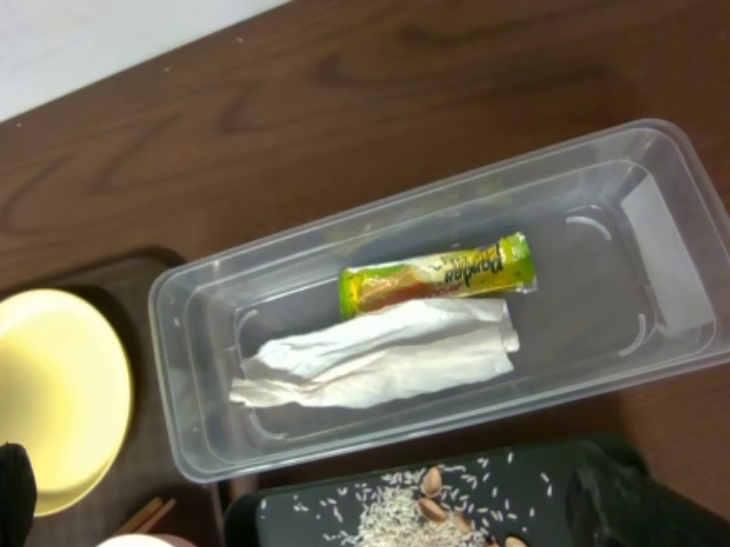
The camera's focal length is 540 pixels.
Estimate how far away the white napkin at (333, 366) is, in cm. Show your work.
Real size ≈ 19.6 cm
Edge pixels: (232, 390), (511, 325)
Size in the image = sqrt((511 - 232)^2 + (390 - 325)^2) = 286 px
Depth = focal length * real size / size in the image = 540 * 19.6 / 286 = 37.0 cm
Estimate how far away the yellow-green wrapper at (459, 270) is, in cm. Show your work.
Real size ≈ 12.8 cm
Edge pixels: (341, 288), (531, 260)
Size in the image = sqrt((531 - 341)^2 + (288 - 260)^2) = 192 px
Depth = focal length * real size / size in the image = 540 * 12.8 / 192 = 36.0 cm
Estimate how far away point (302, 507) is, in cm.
39.3
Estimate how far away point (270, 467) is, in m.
0.382
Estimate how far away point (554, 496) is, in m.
0.351
